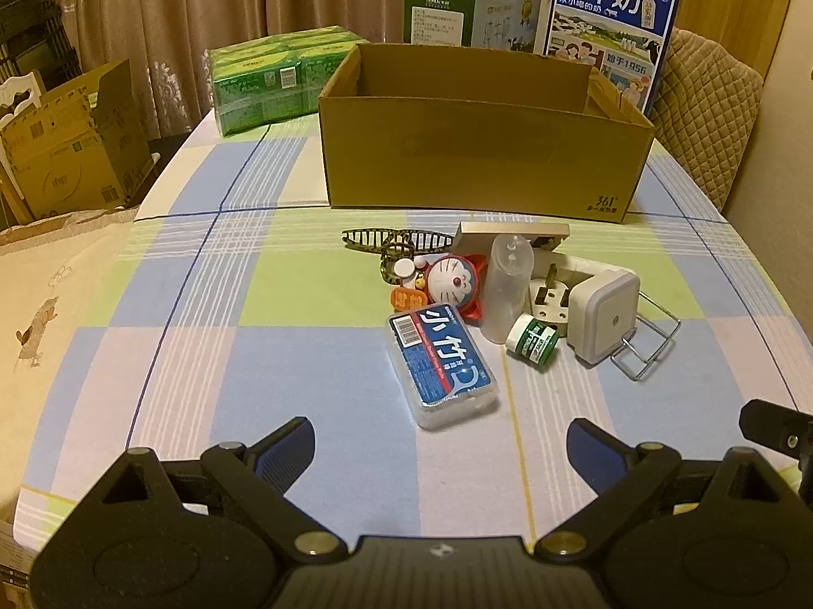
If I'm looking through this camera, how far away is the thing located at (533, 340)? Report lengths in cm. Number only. 30.4
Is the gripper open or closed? It is open.
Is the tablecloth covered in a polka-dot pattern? No, the tablecloth has a checked plaid pattern, not polka dots.
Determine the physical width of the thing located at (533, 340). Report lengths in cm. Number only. 3.6
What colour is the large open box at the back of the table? Brown
